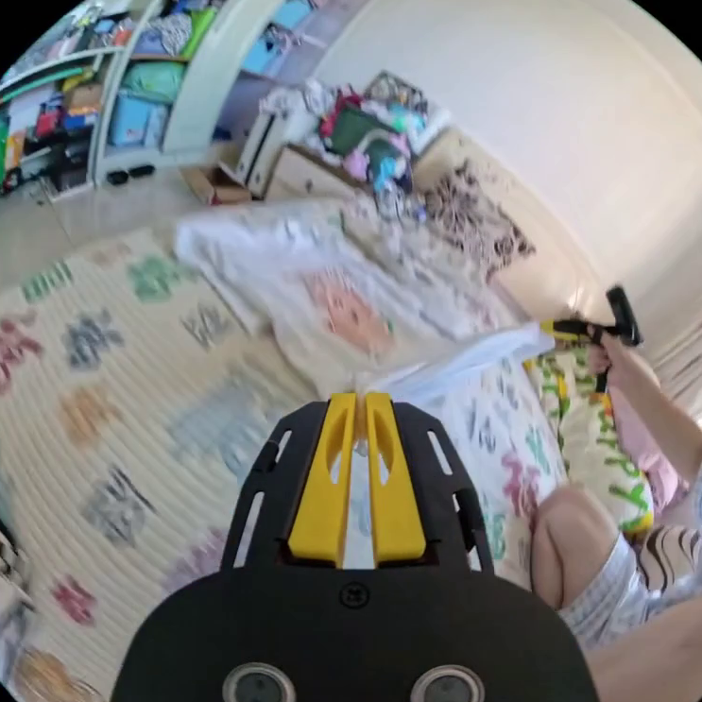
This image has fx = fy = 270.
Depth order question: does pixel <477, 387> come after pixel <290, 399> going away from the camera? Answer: Yep
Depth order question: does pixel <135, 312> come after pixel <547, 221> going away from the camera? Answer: Nope
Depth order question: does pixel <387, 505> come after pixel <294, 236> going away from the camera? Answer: Nope
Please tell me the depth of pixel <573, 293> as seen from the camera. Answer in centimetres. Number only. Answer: 152.0
